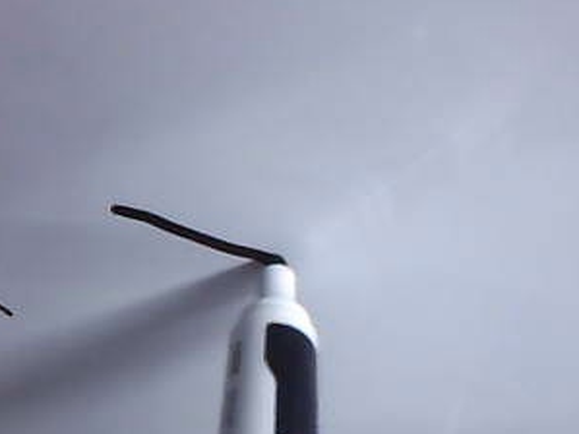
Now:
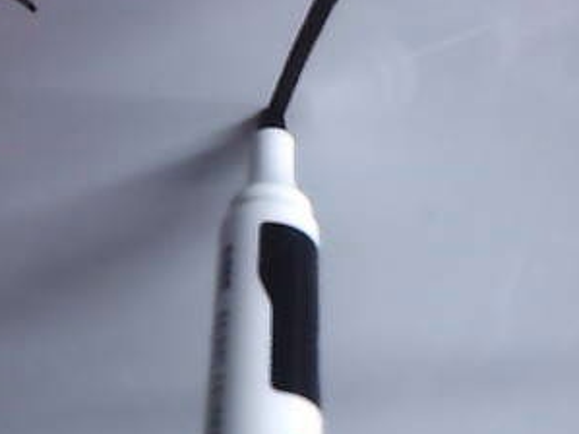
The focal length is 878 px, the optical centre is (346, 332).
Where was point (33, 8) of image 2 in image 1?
[9, 313]
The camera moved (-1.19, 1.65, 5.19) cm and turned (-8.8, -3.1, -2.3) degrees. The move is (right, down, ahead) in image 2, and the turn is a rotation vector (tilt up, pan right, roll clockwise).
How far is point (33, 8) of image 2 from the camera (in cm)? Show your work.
In image 1: (9, 313)
Lens distortion: small
With the camera's turn undone = (9, 313) rotated by (8.8, 3.1, 2.3) degrees = (61, 166)
Parallax in y = 166 - 8 = 158 px
Pixels from centre = 166 - 332 = -166 px
Depth = (focal length · move down - pixels from centre · move ahead) / parallax = (878 · 1.65 - (-166) · 5.19) / 158 = (1448.7 - (-861.54)) / 158 = 2310.24 / 158 = 14.6 cm
